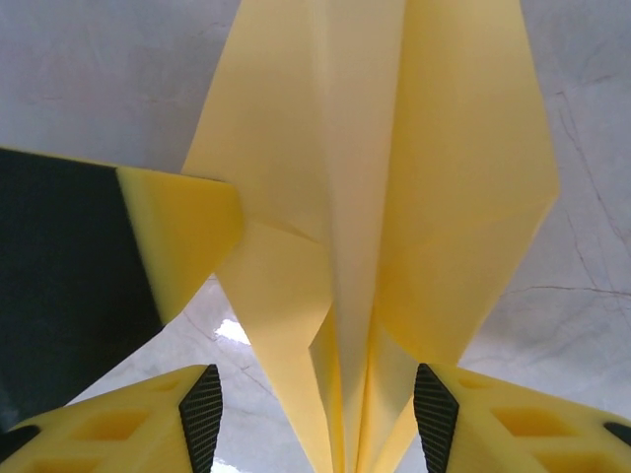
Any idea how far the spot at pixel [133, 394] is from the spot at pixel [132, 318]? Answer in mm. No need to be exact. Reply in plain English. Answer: Looks like 15 millimeters.
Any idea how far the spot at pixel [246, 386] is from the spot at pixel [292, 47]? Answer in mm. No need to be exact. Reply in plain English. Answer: Looks like 114 millimeters.
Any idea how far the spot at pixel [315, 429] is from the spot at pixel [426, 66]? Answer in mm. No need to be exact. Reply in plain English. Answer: Looks like 116 millimeters.
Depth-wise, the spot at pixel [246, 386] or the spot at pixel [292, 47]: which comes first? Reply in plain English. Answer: the spot at pixel [292, 47]
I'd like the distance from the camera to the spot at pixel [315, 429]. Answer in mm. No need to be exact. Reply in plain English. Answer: Depth: 126 millimeters.
